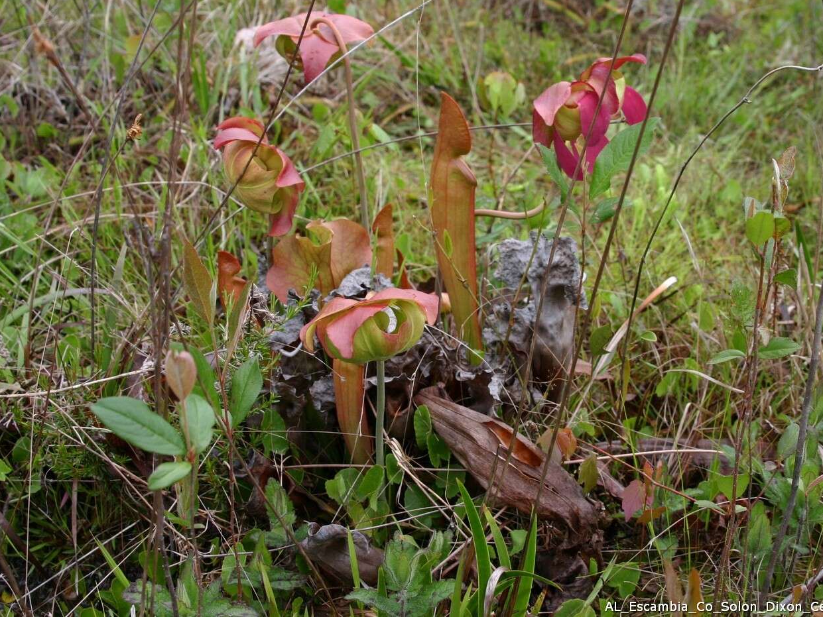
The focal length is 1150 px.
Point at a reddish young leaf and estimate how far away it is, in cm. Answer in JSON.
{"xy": [455, 223], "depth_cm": 56.3}
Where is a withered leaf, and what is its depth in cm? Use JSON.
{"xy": [511, 474], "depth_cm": 51.4}
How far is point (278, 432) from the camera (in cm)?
53.9
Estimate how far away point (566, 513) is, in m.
0.51
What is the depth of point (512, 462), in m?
0.52
